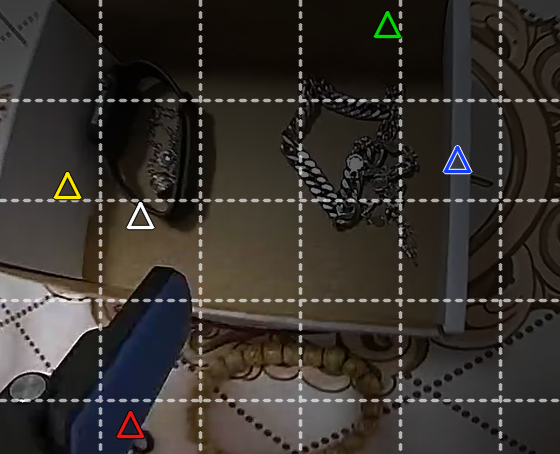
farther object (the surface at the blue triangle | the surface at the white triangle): the surface at the white triangle
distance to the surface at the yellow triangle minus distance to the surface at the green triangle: 4 cm
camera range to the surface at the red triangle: 9 cm
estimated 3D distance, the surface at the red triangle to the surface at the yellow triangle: 17 cm
